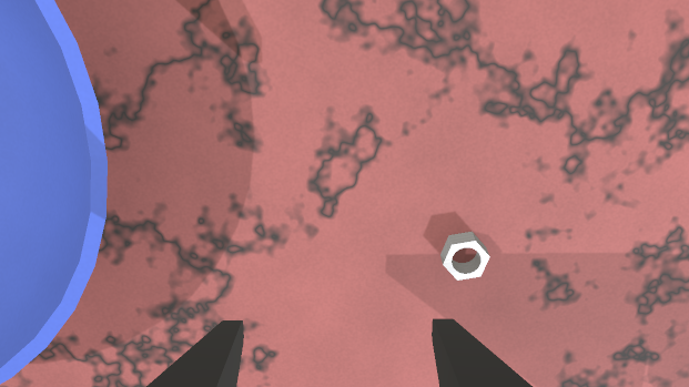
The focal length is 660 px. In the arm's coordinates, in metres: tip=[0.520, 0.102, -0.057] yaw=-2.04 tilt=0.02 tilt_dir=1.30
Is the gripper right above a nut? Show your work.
Nut: pixel (469, 266)
Spot straight below the gripper: (341, 230)
Gap right in the image ≈ 0.031 m
Gap up in the image ≈ -0.008 m
Image right, in the arm's axes = (cos(yaw), sin(yaw)) = (cos(-2.04), sin(-2.04)) = (-0.452, -0.892)
Image up, in the arm's axes = (-sin(yaw), cos(yaw)) = (0.892, -0.452)
Move = gap right * image right + gap up * image up = 0.031 * (-0.452, -0.892) + (-0.008) * (0.892, -0.452) = (-0.021, -0.024) m
Goal = tip + move = (0.520, 0.102) + (-0.021, -0.024) = (0.499, 0.078) m
Length of the move = sqrt((-0.021)^2 + (-0.024)^2) = 0.032 m
Lined up (within 0.02 m)? 0.032 >= 0.02, so no
